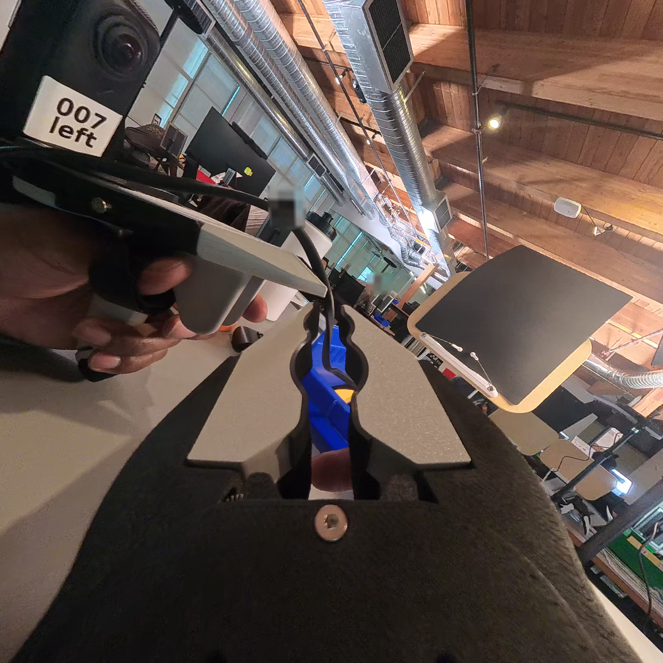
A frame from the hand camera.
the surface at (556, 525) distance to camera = 5.4 centimetres
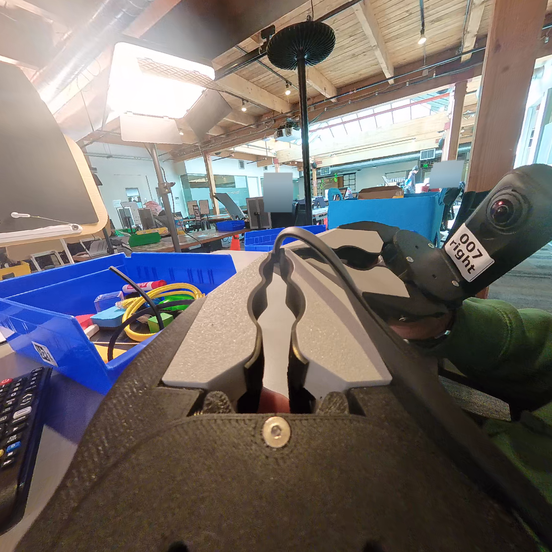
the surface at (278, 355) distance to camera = 27.5 centimetres
